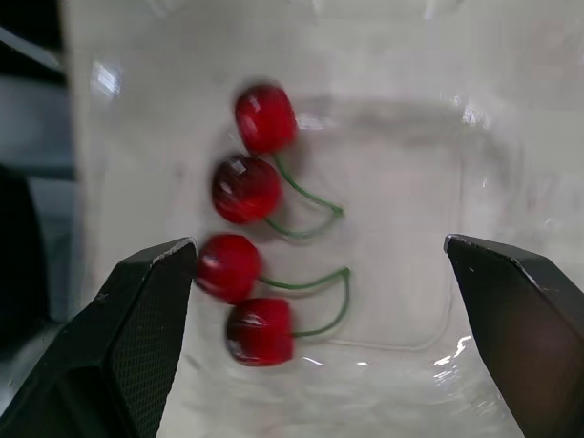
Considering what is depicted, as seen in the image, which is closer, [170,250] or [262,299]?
[170,250]

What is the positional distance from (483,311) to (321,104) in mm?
123

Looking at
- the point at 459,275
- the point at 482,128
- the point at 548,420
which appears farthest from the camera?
the point at 482,128

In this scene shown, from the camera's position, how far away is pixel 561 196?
0.523 ft

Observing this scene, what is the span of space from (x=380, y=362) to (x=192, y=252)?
0.370 ft

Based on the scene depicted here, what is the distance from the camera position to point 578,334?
0.059 meters

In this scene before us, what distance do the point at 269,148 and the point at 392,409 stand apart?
0.128 m

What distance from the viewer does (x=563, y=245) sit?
15.8 centimetres

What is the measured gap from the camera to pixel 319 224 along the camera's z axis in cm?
17.7

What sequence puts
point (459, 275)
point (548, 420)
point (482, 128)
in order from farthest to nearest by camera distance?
point (482, 128), point (459, 275), point (548, 420)

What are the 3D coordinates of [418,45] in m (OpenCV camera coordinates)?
(0.059, -0.081, 0.175)

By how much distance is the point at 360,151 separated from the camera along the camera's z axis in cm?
17.6

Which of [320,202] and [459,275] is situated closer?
[459,275]

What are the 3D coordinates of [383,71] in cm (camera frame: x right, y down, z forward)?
(4.2, -6.9, 17.4)

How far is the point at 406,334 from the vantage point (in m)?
0.169

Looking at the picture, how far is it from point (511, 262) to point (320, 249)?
10.7 centimetres

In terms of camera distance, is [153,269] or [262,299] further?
[262,299]

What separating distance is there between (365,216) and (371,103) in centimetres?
5.2

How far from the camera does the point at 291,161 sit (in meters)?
0.179

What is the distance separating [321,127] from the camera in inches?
7.03

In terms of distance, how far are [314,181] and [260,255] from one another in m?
0.043

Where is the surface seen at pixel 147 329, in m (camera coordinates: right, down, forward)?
(-0.026, 0.020, 0.067)

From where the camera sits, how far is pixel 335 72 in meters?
0.176
